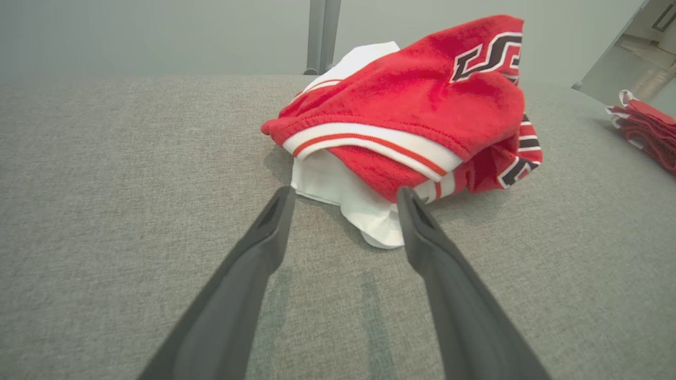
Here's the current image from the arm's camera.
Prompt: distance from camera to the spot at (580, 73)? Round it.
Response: approx. 35 in

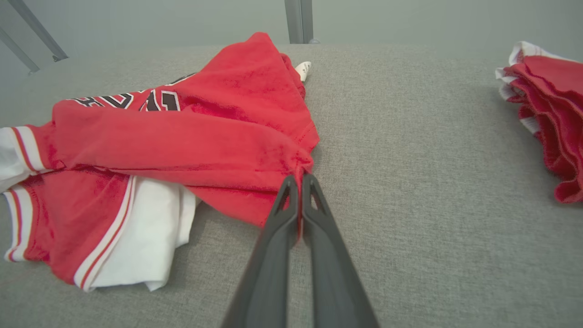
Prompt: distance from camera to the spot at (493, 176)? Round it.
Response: approx. 7 in

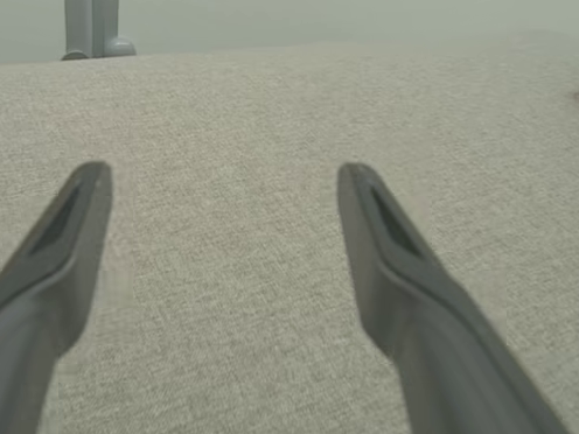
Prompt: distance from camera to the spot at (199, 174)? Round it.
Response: approx. 10 in

